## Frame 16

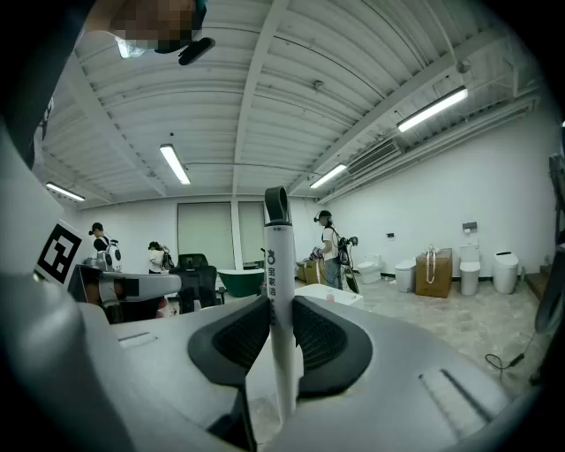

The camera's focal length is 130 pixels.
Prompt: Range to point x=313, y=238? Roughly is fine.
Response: 419 cm.

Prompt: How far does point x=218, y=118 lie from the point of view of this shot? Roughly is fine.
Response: 130 cm.

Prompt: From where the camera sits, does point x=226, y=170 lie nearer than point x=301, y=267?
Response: Yes.

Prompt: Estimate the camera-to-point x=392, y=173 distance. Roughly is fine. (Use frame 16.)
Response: 229 cm.

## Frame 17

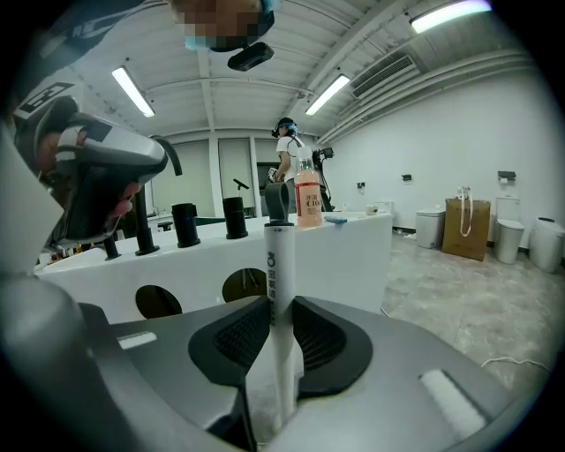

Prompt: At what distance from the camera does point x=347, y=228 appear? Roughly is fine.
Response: 32 cm.

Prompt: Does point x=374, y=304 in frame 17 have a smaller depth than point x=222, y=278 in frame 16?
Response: Yes.

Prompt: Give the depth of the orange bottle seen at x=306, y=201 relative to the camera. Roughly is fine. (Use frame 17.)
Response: 28 cm.

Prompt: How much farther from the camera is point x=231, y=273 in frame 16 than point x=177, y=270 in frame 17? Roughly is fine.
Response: 250 cm.

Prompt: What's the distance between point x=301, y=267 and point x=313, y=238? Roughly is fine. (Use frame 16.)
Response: 113 cm.

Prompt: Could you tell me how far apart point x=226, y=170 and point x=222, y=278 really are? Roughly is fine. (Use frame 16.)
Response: 231 cm.

